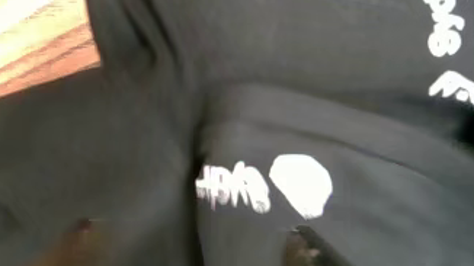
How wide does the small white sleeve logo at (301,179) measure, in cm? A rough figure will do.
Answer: 2 centimetres
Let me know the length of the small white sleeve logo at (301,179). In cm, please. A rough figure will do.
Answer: 3 centimetres
